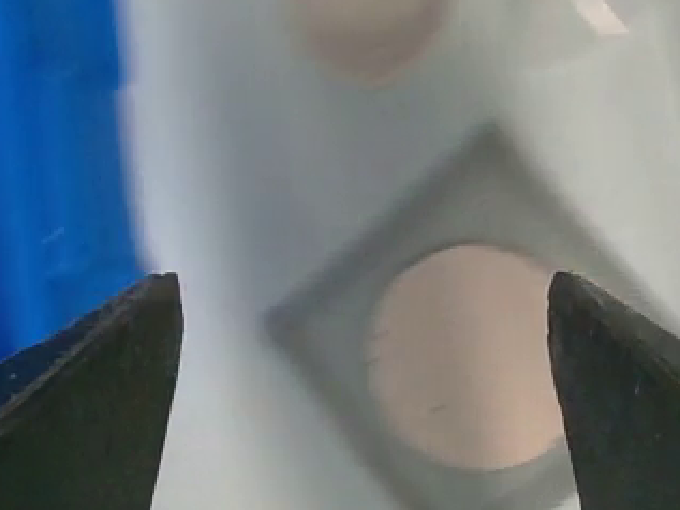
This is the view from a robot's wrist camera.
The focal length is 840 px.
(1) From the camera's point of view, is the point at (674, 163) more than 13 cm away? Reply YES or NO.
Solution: YES.
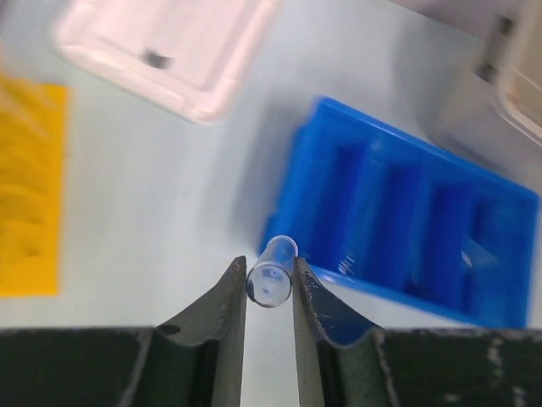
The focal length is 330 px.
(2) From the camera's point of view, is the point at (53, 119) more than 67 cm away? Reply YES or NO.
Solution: NO.
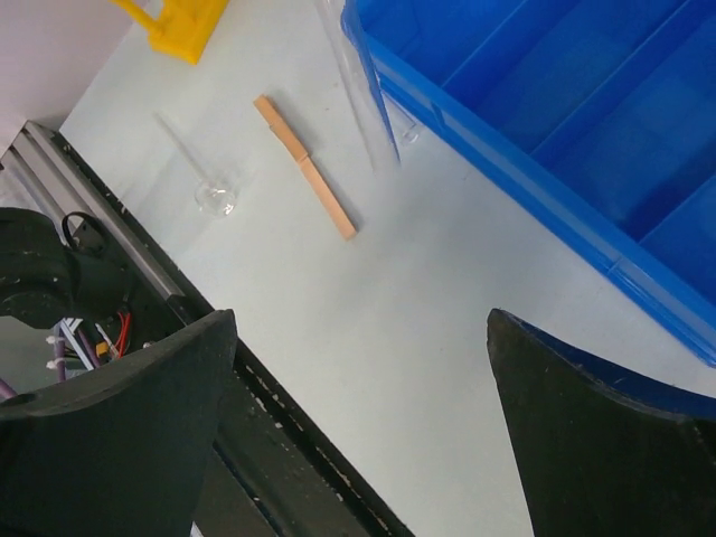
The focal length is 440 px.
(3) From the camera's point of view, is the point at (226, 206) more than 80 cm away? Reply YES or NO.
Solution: NO.
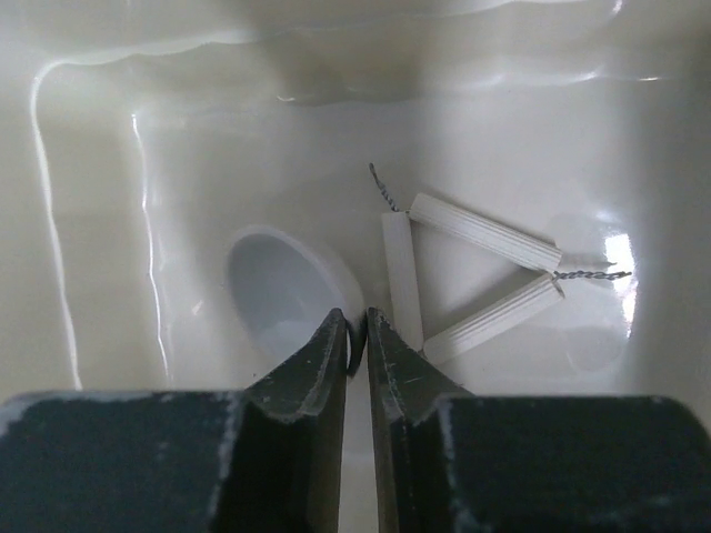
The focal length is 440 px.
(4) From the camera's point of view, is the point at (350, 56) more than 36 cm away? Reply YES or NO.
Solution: NO.
